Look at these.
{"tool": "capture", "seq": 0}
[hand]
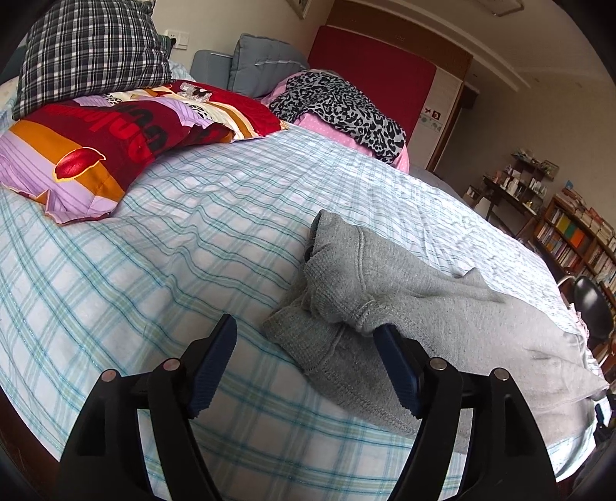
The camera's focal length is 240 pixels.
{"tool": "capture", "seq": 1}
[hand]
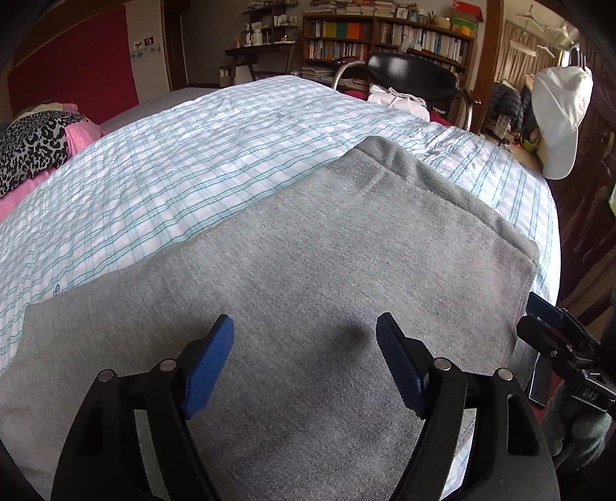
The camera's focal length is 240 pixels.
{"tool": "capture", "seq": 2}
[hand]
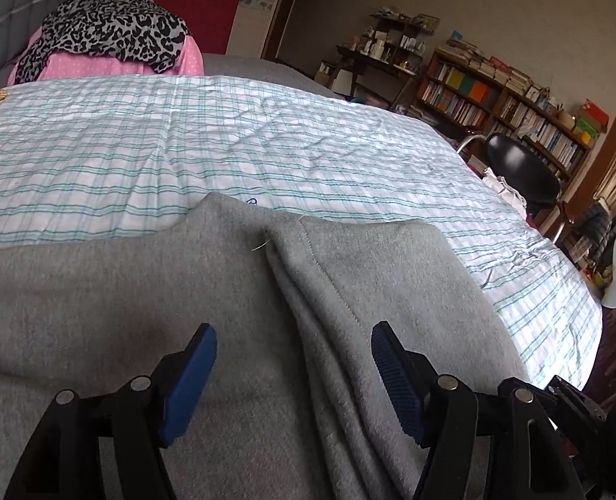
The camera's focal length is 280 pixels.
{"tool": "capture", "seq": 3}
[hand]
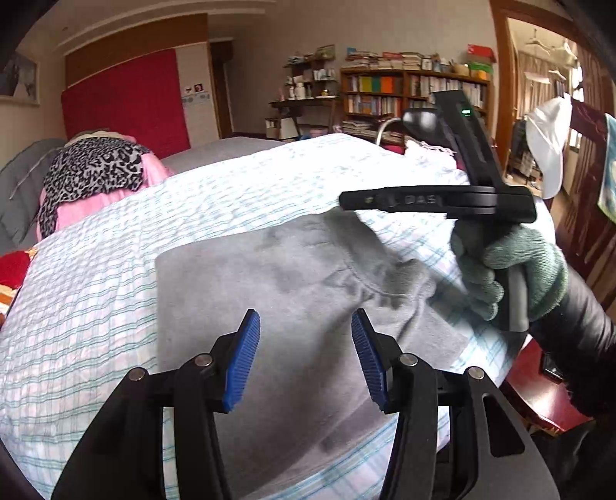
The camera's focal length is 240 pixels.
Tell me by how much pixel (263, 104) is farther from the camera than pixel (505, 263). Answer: 3526 mm
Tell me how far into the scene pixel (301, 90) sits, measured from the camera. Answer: 2580 mm
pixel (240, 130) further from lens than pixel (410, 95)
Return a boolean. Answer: true
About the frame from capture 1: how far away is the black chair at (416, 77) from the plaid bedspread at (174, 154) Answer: 1035 mm
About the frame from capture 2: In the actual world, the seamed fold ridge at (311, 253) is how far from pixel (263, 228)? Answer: 61 mm
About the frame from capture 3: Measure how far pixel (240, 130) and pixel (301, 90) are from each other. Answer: 2647 mm
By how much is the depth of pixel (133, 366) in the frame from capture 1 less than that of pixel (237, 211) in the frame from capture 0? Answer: 147 mm
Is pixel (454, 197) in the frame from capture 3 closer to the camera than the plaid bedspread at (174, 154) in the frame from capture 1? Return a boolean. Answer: true
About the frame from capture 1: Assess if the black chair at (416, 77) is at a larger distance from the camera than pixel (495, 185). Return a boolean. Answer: true
